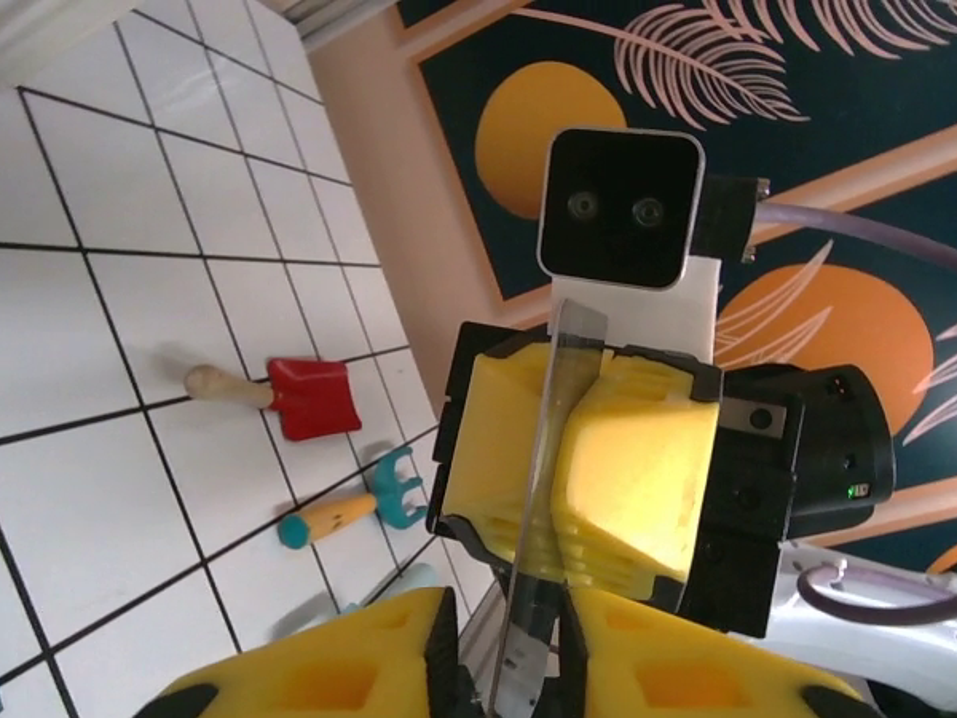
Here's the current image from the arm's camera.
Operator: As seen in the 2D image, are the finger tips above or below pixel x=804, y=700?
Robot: The finger tips appear above pixel x=804, y=700 in the 2D image.
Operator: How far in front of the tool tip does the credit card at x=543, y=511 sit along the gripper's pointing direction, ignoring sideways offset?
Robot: It's 0.7 in.
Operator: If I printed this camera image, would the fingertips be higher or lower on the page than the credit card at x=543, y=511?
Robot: In the camera image, the fingertips appear lower than the credit card at x=543, y=511.
